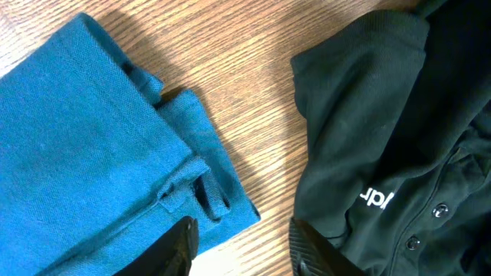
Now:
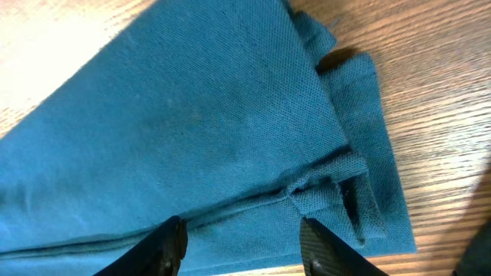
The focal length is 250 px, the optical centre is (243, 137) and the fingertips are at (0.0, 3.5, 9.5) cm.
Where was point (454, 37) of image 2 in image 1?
[239, 74]
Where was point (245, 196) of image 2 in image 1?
[128, 213]
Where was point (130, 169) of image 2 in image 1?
[7, 215]
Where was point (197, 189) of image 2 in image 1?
[83, 219]
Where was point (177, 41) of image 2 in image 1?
[40, 96]
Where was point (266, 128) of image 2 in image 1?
[127, 151]
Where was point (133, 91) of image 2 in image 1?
[3, 142]
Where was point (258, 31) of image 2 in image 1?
[104, 83]
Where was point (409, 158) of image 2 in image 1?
[240, 155]
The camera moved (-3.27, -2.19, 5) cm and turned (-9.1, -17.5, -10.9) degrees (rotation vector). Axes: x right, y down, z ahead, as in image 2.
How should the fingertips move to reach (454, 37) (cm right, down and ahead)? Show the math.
In image 1: (239, 74)
Lens distortion: small
Corrected for the turn = (239, 74) rotated by (9.1, 17.5, 10.9) degrees = (337, 33)
Shift in x = 337 - 454 = -117 px
Pixels from centre = 337 - 243 = 94 px
Depth = (focal length * move right - pixels from centre * move ahead) / shift = (250 * (-3.27) - 94 * 5) / (-117) = (-817.5 - 470) / (-117) = -1287.5 / (-117) = 11.0 cm
Right of the camera = (x - centre x) * depth / focal length = (454 - 243) * 11.0 / 250 = 9.3 cm
Down from the camera = (y - centre y) * depth / focal length = (37 - 137) * 11.0 / 250 = -4.4 cm
From the fingertips = (right, down, depth) - fingertips = (9.3, -4.4, 11.0) - (0.0, 3.5, 9.5) = (9.3, -7.9, 1.5) cm
Is that point where the fingertips would close? no
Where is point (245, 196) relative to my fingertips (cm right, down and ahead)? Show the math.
In image 1: (128, 213)
Lens distortion: small
Corrected for the turn = (128, 213) rotated by (9.1, 17.5, 10.9) degrees = (206, 153)
Shift in y = 153 - 196 = -43 px
Pixels from centre = 153 - 137 = 16 px
Depth = (focal length * move down - pixels from centre * move ahead) / shift = (250 * (-2.19) - 16 * 5) / (-43) = (-547.5 - 80) / (-43) = -627.5 / (-43) = 14.6 cm
Right of the camera = (x - centre x) * depth / focal length = (245 - 243) * 14.6 / 250 = 0.1 cm
Down from the camera = (y - centre y) * depth / focal length = (196 - 137) * 14.6 / 250 = 3.4 cm
From the fingertips = (right, down, depth) - fingertips = (0.1, 3.4, 14.6) - (0.0, 3.5, 9.5) = (0.1, -0.1, 5.1) cm
Is that point where the fingertips would close? no
